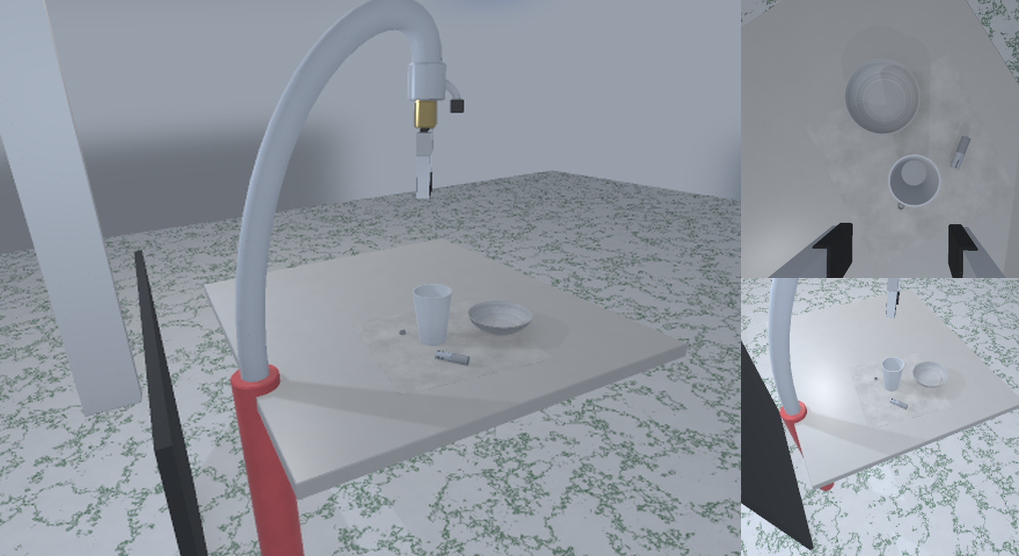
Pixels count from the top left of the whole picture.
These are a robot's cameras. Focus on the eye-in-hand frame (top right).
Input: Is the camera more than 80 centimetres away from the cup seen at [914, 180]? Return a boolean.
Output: false
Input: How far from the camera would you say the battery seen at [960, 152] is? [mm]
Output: Somewhere near 417 millimetres.
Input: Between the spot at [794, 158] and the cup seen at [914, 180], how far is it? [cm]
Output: Around 24.1 centimetres, point to point.
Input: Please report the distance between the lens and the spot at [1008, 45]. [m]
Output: I'd say 1.068 metres.
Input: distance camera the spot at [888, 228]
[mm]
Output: 449 millimetres.
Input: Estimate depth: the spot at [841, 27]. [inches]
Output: About 18.8 inches from the camera.
